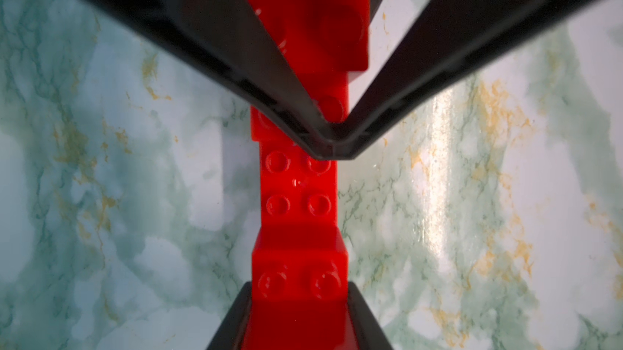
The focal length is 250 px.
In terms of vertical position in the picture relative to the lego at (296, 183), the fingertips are further down.
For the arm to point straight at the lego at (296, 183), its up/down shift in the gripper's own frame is 38 mm up.
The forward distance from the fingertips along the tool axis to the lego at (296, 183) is 14 mm.
